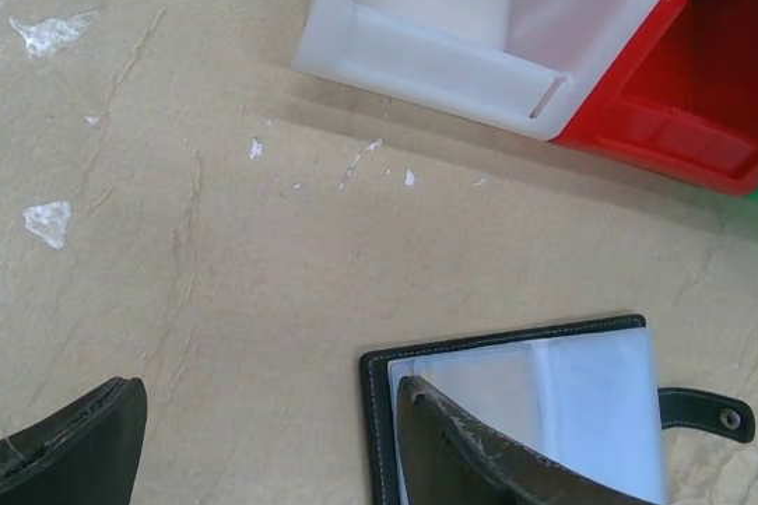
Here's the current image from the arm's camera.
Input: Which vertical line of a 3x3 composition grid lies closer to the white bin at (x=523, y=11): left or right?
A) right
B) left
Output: A
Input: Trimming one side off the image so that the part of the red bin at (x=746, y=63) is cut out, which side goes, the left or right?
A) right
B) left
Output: A
